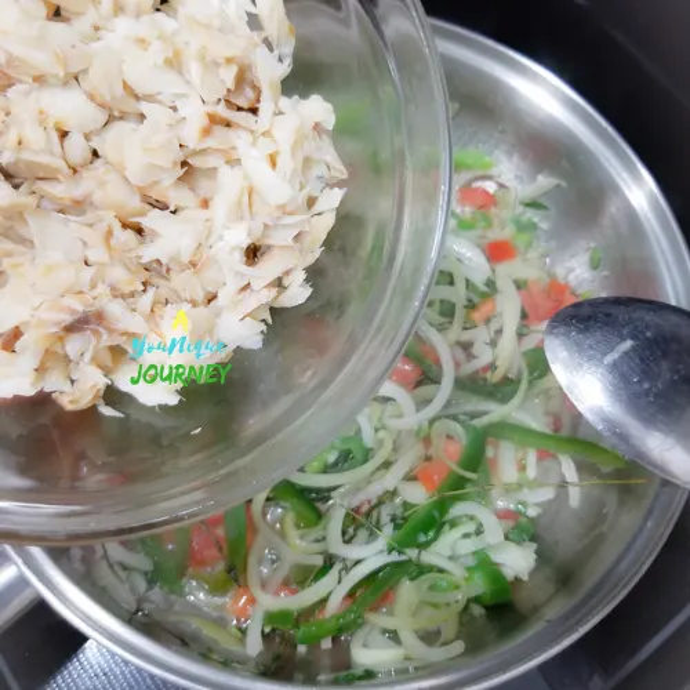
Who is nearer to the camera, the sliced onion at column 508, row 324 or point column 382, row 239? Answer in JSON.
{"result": "point column 382, row 239"}
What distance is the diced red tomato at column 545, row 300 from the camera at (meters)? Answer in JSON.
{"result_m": 0.506}
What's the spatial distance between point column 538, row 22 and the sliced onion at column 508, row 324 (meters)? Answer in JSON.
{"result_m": 0.127}
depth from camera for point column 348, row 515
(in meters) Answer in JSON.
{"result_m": 0.469}
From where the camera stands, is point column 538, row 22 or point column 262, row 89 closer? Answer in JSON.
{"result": "point column 262, row 89"}
